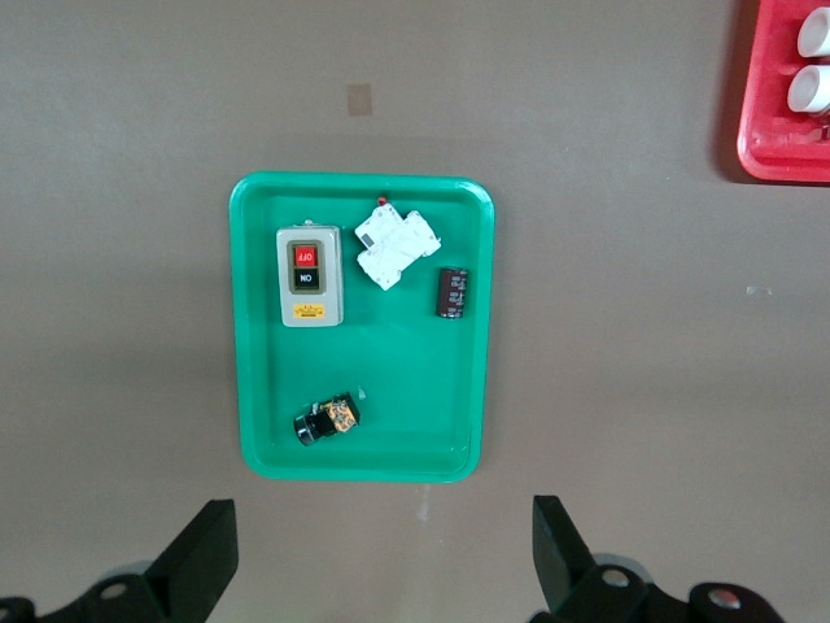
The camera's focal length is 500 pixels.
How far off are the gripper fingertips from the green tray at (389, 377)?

15.7 inches

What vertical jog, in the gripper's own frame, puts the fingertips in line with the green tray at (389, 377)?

down 1.6 inches

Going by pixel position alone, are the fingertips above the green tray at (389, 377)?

no

